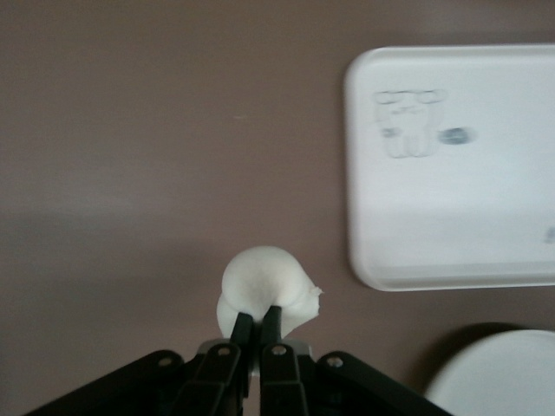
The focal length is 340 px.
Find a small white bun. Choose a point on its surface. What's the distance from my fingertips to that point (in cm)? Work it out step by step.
Where the fingertips would meet: pixel (259, 338), depth ≈ 16.4 cm
Small white bun: pixel (265, 285), depth ≈ 16.1 cm
Forward = object depth - fingertip depth = 16.1 - 16.4 = -0.3 cm
Right of the fingertips ≈ 0.3 cm
Down from the fingertips ≈ -2.7 cm
Distance = √(forward² + right² + down²) = √((-0.3)² + 0.3² + (-2.7)²) = 2.7 cm
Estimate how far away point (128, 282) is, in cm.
30.7
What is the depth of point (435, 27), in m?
0.31
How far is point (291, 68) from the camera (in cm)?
31.1
